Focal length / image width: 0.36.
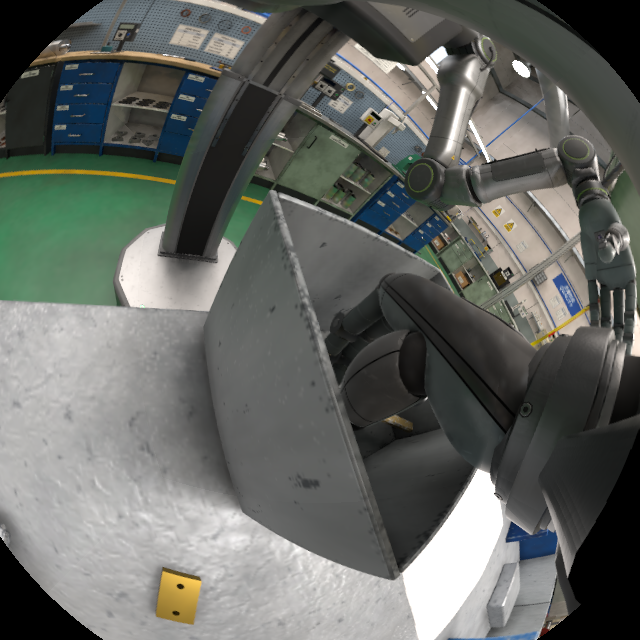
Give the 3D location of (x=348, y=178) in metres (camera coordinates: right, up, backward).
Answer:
(0.299, 1.482, -2.119)

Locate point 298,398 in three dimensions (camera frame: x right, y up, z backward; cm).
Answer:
(-0.7, -2.5, -7.1)

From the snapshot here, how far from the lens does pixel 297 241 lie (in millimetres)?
131

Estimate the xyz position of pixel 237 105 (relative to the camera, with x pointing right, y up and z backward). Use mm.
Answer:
(-206, 534, -379)

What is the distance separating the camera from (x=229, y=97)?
1.151 feet

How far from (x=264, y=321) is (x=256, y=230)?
0.047 metres

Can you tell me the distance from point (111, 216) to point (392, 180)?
2.590m

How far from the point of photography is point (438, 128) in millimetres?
328

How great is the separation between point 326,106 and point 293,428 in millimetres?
2849

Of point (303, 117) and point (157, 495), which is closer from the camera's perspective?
point (157, 495)

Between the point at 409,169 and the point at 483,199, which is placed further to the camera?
the point at 409,169

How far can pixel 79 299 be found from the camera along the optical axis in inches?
24.45

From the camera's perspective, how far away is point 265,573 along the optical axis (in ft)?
0.330

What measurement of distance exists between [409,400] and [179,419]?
156 mm

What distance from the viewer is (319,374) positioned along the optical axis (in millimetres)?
64

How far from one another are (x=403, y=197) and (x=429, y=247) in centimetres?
320.1

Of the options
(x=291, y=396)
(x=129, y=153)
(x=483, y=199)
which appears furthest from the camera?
(x=129, y=153)

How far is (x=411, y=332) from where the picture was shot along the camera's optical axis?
95 millimetres

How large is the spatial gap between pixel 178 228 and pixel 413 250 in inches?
146.33

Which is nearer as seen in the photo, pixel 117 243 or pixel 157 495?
pixel 157 495

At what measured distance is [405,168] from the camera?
2.329 m

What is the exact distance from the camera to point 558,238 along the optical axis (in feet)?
9.929

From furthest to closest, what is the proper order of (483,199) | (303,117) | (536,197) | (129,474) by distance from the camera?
(536,197) > (303,117) > (483,199) > (129,474)
